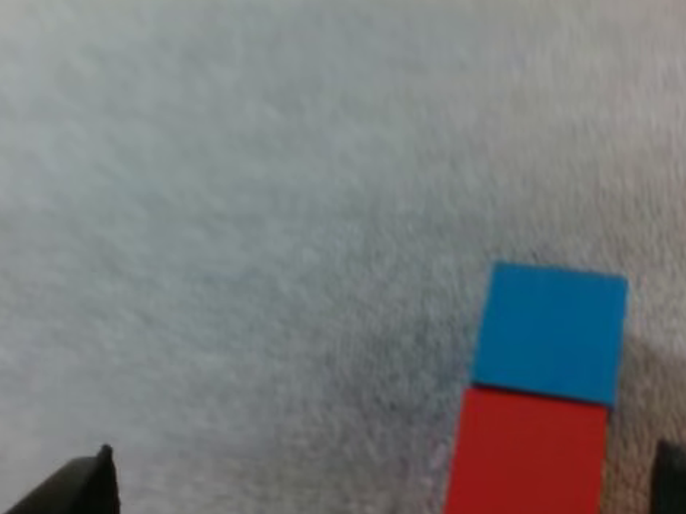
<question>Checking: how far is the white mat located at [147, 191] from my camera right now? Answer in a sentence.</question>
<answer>Along the camera's viewing axis, the white mat located at [147, 191] is 0.359 m out.</answer>
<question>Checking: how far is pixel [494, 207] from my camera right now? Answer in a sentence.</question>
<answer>Along the camera's viewing axis, pixel [494, 207] is 0.324 m out.</answer>
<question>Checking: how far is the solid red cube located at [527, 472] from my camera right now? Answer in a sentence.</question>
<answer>Along the camera's viewing axis, the solid red cube located at [527, 472] is 0.239 m out.</answer>
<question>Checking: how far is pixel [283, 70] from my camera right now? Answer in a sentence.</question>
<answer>Along the camera's viewing axis, pixel [283, 70] is 0.376 m out.</answer>
